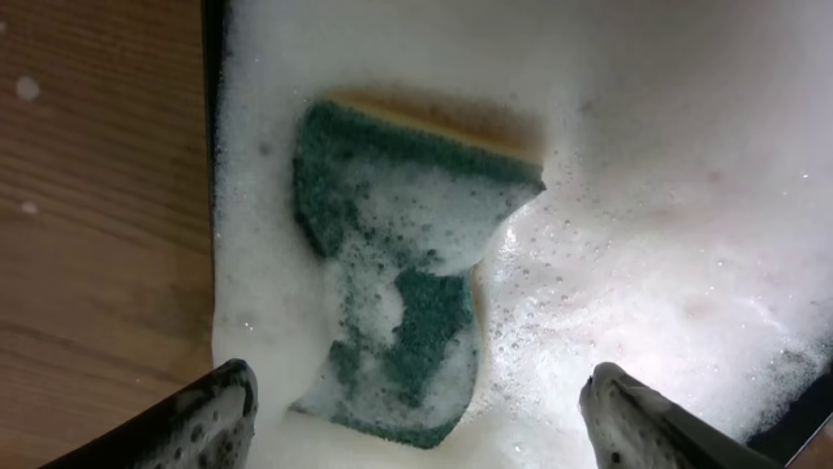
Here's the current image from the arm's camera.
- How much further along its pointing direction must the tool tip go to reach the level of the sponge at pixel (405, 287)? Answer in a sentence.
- Counting only the direction the gripper points, the sponge at pixel (405, 287) is ahead of the jaw tips by 6.2 cm.
